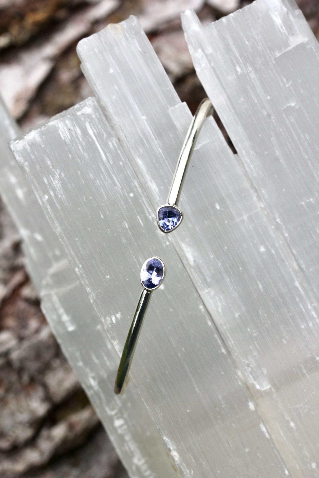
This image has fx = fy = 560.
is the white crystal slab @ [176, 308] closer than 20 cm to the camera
Yes

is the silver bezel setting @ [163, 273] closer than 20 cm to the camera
Yes

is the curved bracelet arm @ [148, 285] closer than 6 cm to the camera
No

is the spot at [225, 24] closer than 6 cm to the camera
No

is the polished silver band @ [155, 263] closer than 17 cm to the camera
Yes

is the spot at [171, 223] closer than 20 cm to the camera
Yes

